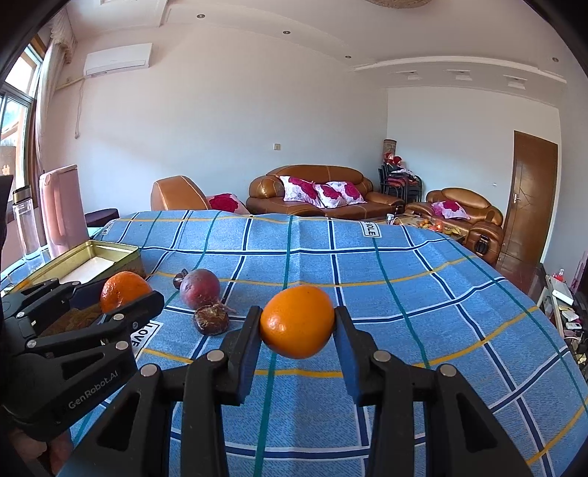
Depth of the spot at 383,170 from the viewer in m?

3.75

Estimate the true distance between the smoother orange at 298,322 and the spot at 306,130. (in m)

3.34

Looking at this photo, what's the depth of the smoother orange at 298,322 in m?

0.10

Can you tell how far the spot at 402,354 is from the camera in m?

0.19

